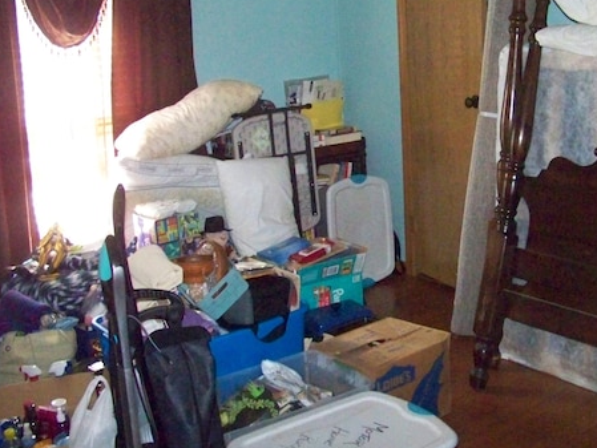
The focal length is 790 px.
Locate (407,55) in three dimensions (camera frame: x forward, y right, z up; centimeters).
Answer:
(411, 57, 88)

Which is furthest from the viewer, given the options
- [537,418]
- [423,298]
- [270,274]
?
[423,298]

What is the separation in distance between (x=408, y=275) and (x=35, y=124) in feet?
6.78

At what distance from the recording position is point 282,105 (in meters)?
4.48

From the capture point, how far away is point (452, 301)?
396cm

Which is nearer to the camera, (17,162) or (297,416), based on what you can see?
(297,416)

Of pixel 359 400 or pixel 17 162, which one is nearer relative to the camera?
pixel 359 400

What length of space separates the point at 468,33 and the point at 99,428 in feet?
7.85

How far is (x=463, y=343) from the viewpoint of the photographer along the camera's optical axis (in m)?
3.44

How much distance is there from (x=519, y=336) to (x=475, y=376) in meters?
0.30

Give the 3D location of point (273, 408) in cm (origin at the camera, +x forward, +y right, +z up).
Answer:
(258, -8, -60)

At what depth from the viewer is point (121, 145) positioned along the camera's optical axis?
3.72 m

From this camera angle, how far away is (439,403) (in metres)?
2.87

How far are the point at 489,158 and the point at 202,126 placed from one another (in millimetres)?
1353

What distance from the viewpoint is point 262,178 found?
3731 millimetres

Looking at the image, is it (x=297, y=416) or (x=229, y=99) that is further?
(x=229, y=99)

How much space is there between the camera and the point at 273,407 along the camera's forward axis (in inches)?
102

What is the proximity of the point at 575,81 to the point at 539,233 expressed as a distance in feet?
1.88

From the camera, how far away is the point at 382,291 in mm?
4172

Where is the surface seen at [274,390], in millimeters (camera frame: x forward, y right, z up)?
(2680, -80, -559)

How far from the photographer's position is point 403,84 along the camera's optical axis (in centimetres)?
415

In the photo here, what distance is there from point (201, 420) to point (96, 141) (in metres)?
2.10

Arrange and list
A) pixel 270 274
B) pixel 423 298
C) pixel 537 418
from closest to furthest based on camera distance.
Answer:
pixel 537 418
pixel 270 274
pixel 423 298
